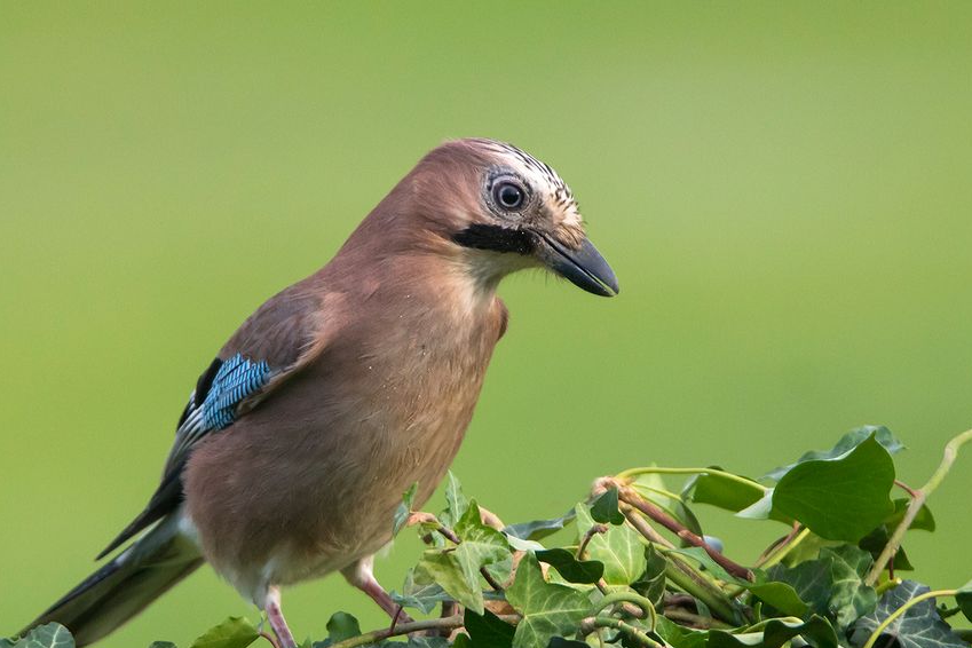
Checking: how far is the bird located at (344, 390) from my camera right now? roughly 680 millimetres
